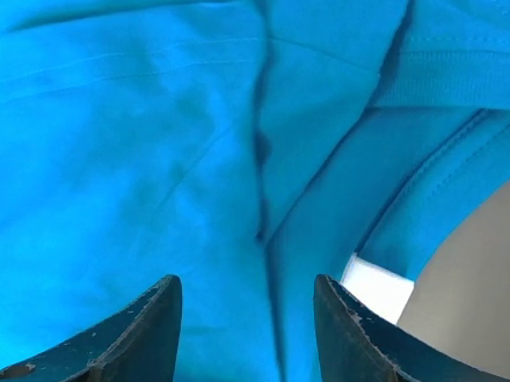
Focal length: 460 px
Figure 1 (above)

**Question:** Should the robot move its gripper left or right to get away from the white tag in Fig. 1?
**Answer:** left

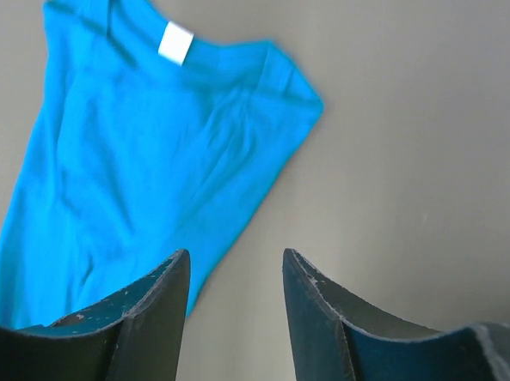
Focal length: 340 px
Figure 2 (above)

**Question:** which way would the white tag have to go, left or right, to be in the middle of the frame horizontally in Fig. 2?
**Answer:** right

